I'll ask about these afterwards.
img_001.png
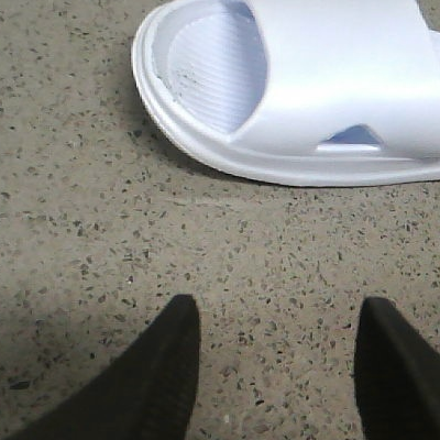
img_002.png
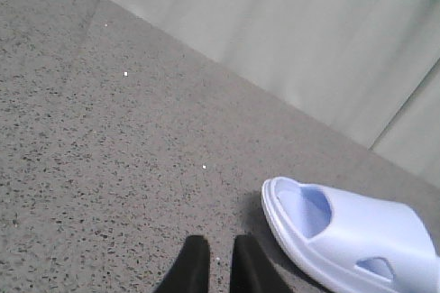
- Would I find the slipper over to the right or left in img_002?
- right
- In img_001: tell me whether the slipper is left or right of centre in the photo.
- right
